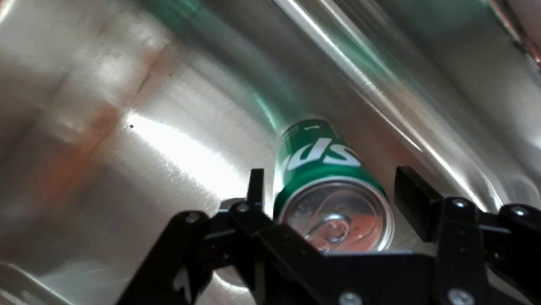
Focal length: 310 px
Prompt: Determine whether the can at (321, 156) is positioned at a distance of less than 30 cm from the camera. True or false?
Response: True

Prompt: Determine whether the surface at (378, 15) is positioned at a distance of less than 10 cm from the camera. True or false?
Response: False

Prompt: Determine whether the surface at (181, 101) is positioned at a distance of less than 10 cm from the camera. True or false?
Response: False

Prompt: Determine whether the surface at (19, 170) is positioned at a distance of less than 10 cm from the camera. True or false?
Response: False

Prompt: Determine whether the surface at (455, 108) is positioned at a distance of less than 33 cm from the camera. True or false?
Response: True

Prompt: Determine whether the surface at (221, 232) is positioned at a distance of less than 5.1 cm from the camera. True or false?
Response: False

